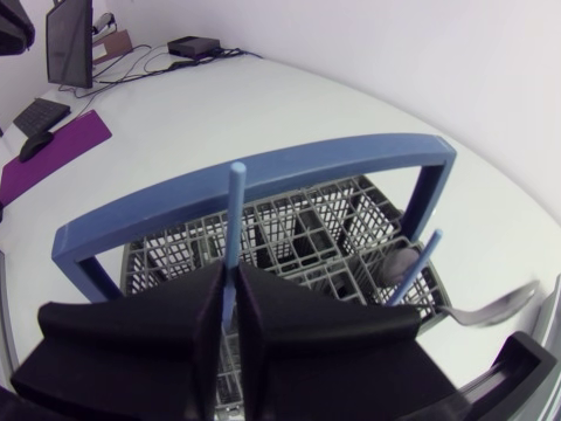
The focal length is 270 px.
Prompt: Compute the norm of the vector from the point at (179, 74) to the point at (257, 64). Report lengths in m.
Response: about 0.260 m

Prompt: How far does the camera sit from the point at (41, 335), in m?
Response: about 0.214 m

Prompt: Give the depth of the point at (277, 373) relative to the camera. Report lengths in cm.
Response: about 4.0 cm

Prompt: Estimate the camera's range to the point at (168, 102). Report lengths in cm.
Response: about 59.9 cm

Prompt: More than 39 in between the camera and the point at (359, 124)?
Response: no

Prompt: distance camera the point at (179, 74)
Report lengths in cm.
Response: about 74.2 cm

